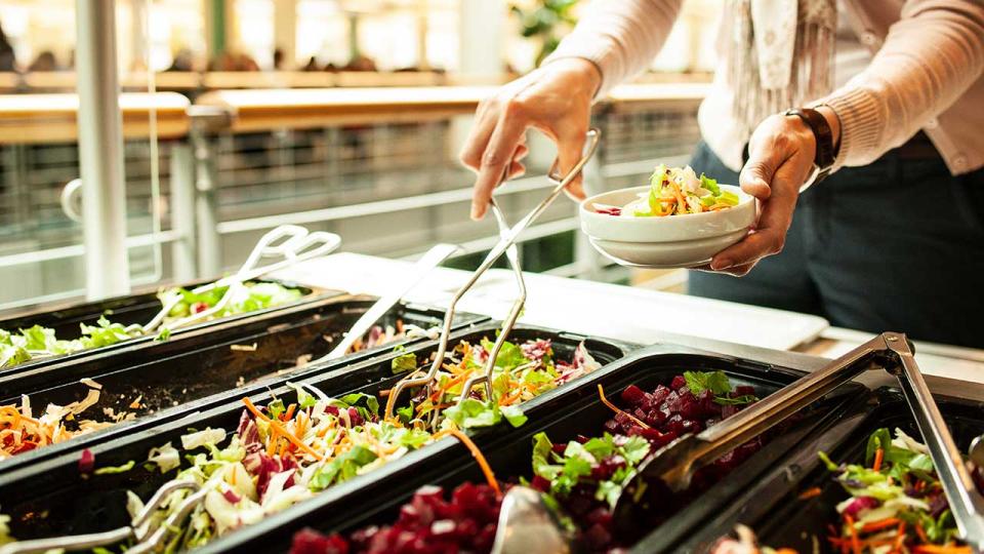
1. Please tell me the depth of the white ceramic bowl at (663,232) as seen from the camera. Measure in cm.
About 100.4 centimetres
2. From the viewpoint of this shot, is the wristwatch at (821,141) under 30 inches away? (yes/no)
No
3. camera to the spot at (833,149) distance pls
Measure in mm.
About 1159 millimetres
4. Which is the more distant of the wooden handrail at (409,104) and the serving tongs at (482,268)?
The wooden handrail
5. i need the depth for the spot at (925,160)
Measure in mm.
About 1449 millimetres
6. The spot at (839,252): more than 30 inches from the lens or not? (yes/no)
Yes
